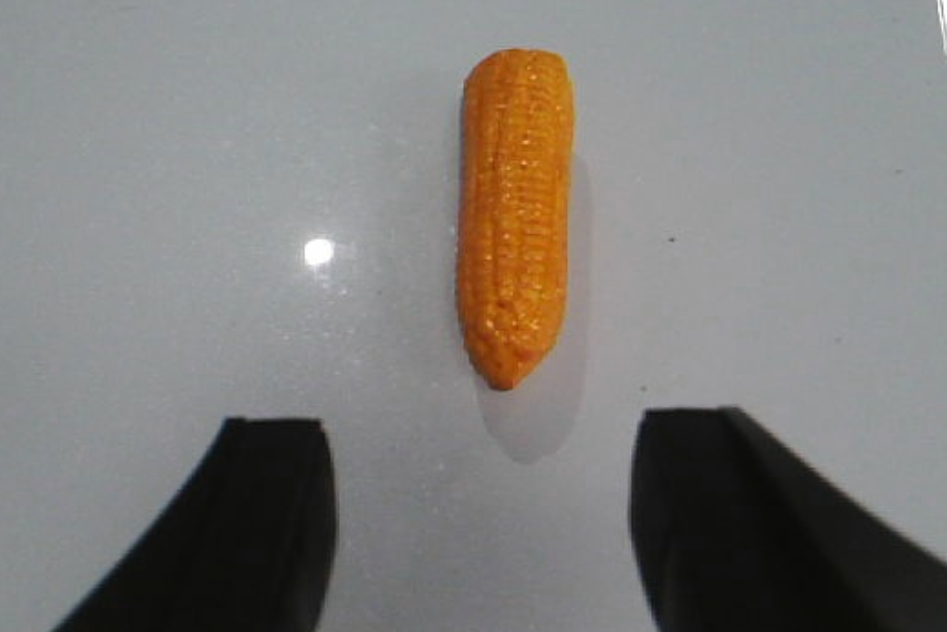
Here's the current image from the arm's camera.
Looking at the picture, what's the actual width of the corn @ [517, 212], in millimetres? 39 mm
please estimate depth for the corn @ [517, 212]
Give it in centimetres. 30.9 cm
